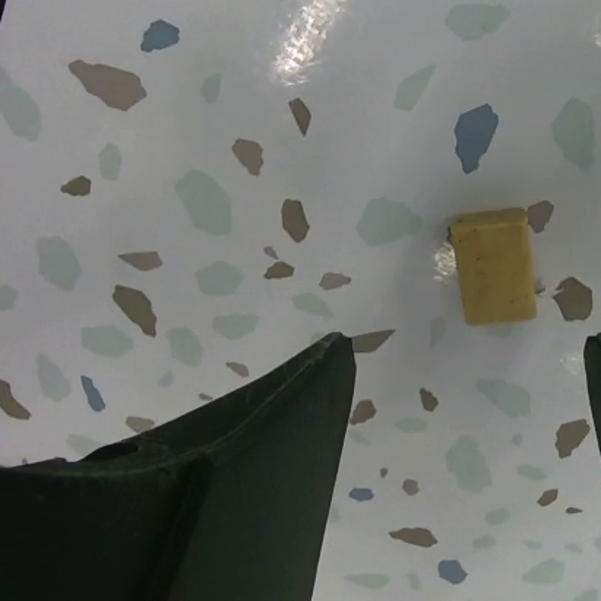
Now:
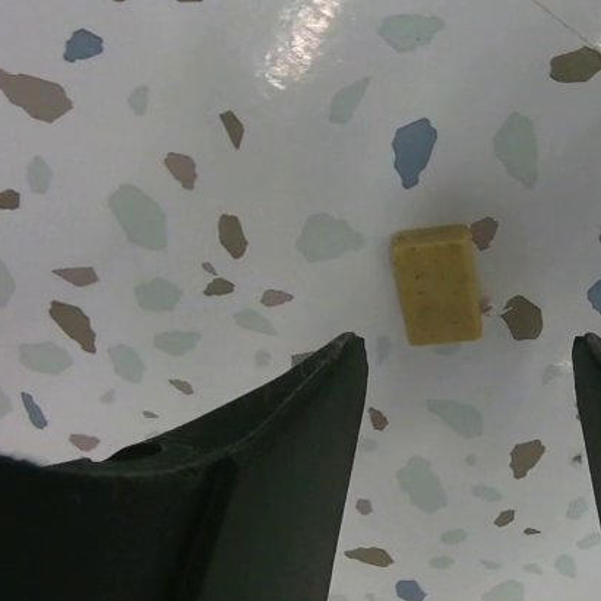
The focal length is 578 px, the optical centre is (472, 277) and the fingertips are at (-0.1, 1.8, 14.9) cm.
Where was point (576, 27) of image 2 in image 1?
out of view
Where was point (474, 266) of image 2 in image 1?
[529, 249]
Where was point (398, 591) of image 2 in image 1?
[440, 571]
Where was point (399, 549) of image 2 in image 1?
[443, 529]
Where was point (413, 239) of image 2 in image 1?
[471, 221]
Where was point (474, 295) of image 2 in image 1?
[529, 277]
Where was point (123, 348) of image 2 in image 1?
[183, 331]
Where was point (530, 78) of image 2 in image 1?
[589, 65]
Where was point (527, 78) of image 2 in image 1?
[586, 65]
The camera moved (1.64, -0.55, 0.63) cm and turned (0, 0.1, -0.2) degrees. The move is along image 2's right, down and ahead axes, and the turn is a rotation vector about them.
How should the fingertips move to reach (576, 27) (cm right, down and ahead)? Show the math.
Match in image 1: out of view, so can't triangulate
Depth ≈ 14.0 cm
Right of the camera = (x - centre x) × depth / focal length = (576 - 472) × 14.0 / 578 = 2.5 cm
Down from the camera = (y - centre y) × depth / focal length = (27 - 277) × 14.0 / 578 = -6.1 cm
From the fingertips = (right, down, depth) - fingertips = (2.5, -6.1, 14.0) - (-0.1, 1.8, 14.9) = (2.6, -7.9, -0.9) cm
Would closing now pinch that exact spot? no
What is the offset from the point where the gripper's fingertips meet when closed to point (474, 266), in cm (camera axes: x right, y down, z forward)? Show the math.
Match in image 1: (529, 249)
Lens distortion: small
Without the rotation = (529, 249) rotated by (0, -0.1, 0.2) degrees = (528, 249)
Disparity in x = 528 - 474 = 54 px
Pixels from centre = 528 - 472 = 56 px
Depth = (focal length × move right - pixels from centre × move ahead) / disparity = (578 × 1.64 - 56 × 0.63) / 54 = (947.92 - 35.28) / 54 = 912.64 / 54 = 16.9 cm
Right of the camera = (x - centre x) × depth / focal length = (474 - 472) × 16.9 / 578 = 0.1 cm
Down from the camera = (y - centre y) × depth / focal length = (266 - 277) × 16.9 / 578 = -0.3 cm
From the fingertips = (right, down, depth) - fingertips = (0.1, -0.3, 16.9) - (-0.1, 1.8, 14.9) = (0.2, -2.1, 2.0) cm
Would closing now pinch that exact spot? no
